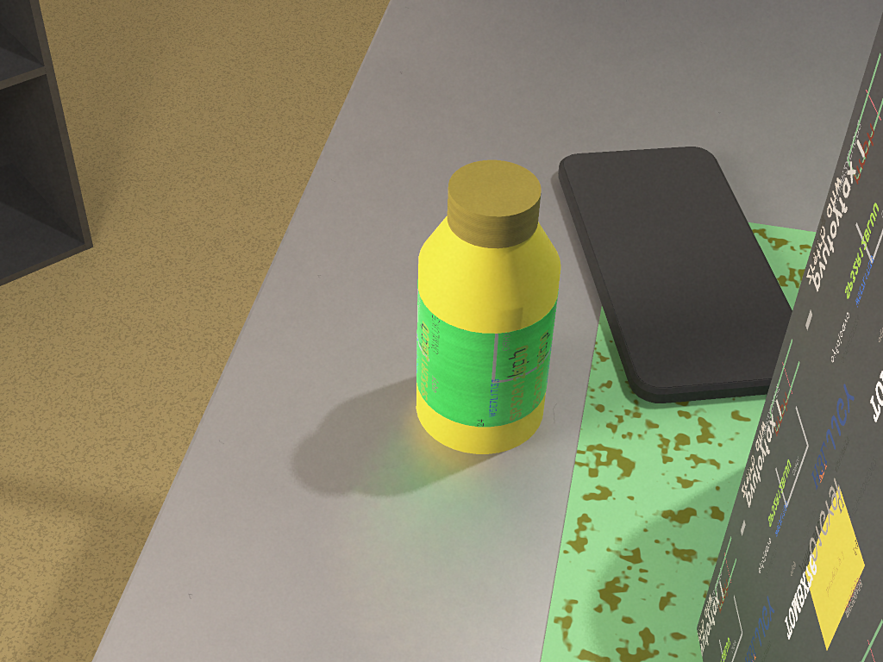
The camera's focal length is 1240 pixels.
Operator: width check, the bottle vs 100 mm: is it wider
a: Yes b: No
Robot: b
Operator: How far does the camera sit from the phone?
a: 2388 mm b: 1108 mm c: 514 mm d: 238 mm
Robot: c
